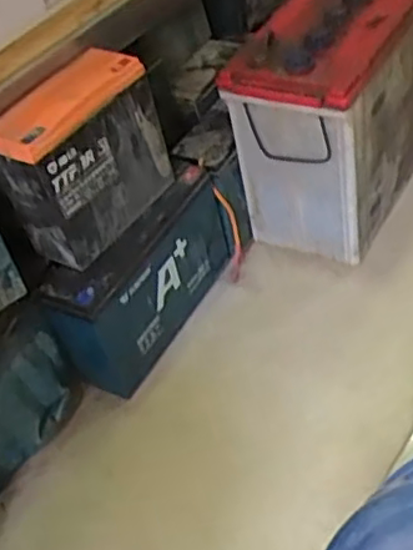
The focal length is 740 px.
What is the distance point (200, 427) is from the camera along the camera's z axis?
850mm

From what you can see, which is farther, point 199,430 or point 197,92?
point 197,92

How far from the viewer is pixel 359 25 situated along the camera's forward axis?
0.914m

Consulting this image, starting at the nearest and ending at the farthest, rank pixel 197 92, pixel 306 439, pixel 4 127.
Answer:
pixel 4 127
pixel 306 439
pixel 197 92

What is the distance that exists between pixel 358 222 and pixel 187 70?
327 millimetres

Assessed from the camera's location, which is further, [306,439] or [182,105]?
[182,105]

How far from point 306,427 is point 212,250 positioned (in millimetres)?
310

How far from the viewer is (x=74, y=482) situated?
2.669 feet

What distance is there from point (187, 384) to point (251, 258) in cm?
23.1

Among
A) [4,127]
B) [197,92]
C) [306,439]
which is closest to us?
[4,127]

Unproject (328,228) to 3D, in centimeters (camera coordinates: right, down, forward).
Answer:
(16.4, -6.1, 99.4)

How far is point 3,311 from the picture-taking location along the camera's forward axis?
2.637 ft

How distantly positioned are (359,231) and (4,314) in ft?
1.590

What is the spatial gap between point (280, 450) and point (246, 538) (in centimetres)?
10.7

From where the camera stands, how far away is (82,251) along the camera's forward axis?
837 millimetres

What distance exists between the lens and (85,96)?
2.494ft

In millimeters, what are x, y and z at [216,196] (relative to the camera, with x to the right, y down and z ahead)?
(14, -104, 996)

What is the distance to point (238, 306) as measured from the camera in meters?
0.972

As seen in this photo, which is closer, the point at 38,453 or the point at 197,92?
the point at 38,453

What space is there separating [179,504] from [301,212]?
0.408m

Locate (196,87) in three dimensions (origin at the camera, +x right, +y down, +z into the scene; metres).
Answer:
(-0.013, -0.257, 1.046)

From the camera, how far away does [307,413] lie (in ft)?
2.808

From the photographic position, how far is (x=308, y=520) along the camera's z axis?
2.525ft
